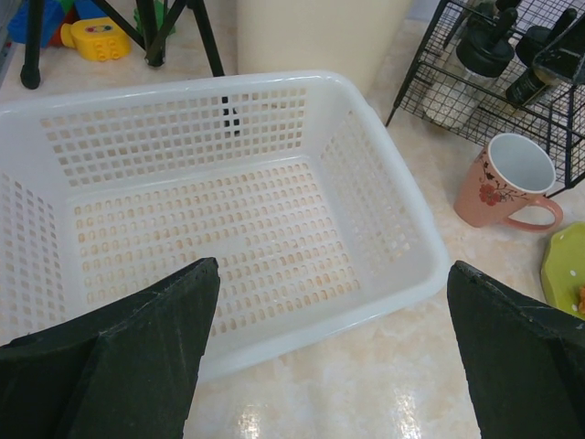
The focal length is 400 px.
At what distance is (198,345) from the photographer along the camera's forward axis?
13.1 centimetres

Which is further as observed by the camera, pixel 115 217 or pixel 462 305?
pixel 115 217

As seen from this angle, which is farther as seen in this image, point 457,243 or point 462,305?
point 457,243

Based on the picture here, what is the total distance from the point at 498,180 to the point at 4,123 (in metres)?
0.451

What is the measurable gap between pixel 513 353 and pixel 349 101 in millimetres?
358

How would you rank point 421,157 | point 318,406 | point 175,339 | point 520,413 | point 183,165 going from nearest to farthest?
point 520,413 < point 175,339 < point 318,406 < point 183,165 < point 421,157

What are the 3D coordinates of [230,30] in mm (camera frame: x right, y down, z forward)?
(-90, -280, 595)

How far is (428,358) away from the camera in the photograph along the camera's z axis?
39.0cm

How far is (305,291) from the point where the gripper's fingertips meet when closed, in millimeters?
262

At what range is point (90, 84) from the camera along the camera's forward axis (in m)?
0.503

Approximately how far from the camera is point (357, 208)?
0.421 meters

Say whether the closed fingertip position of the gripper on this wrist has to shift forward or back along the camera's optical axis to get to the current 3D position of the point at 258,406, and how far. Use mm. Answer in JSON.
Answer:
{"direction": "forward", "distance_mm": 202}

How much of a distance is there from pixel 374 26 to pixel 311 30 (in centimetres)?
6.8

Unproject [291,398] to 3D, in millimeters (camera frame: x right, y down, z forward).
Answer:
(-1, 162, 357)

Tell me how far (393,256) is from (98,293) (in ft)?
0.907

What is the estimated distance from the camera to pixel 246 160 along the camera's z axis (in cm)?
46.4

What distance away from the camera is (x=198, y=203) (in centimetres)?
43.8

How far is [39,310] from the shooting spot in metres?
0.322

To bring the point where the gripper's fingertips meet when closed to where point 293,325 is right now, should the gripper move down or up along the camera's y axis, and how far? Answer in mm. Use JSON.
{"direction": "down", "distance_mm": 83}

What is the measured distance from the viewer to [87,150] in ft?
1.263

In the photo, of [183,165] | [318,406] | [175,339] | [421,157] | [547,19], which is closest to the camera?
[175,339]

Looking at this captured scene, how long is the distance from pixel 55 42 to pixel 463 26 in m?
0.506

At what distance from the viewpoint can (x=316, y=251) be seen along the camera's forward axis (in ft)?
1.410

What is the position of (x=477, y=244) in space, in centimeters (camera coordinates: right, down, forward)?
(22.8, 3.1, 46.7)

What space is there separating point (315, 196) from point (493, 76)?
248 millimetres

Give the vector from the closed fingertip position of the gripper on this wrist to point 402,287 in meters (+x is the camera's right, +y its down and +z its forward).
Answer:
(0.086, 0.042, 0.201)

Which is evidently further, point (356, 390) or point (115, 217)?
point (115, 217)
